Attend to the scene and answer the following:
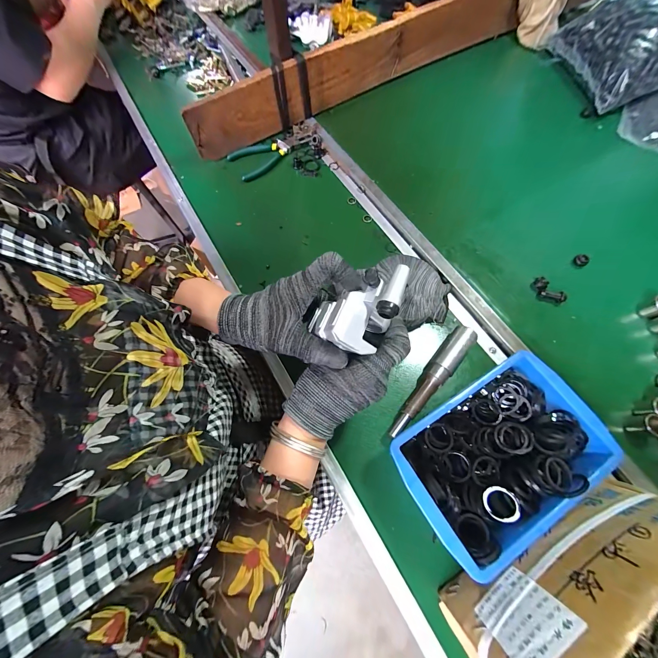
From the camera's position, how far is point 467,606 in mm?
244

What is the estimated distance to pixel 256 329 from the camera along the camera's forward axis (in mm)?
249

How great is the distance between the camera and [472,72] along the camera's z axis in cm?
60.0

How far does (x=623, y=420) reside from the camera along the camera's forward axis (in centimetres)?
34.6

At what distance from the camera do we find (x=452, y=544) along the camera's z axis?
25.4cm

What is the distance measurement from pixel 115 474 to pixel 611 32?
95.2cm

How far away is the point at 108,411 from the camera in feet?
0.60

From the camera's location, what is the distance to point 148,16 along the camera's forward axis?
68.6 centimetres

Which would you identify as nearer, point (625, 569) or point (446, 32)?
point (625, 569)

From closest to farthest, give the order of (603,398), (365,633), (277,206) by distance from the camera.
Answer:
1. (603,398)
2. (277,206)
3. (365,633)

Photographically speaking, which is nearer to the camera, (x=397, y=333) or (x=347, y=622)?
(x=397, y=333)

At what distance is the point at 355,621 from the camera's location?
82.5cm

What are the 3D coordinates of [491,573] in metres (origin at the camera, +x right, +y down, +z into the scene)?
(0.145, 0.217, 0.246)

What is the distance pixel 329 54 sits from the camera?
1.574 feet

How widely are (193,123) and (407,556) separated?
67.3 centimetres

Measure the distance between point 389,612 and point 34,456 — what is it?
3.566ft

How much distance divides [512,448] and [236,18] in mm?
1081

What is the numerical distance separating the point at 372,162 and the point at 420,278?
328 millimetres

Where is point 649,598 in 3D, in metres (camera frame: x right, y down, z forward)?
(0.194, 0.164, 0.168)

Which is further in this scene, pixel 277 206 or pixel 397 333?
pixel 277 206

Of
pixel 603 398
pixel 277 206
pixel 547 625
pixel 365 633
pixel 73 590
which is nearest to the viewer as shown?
pixel 73 590

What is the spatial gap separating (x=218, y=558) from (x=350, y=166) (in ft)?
1.85

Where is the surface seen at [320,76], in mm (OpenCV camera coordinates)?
(-16, -453, 498)
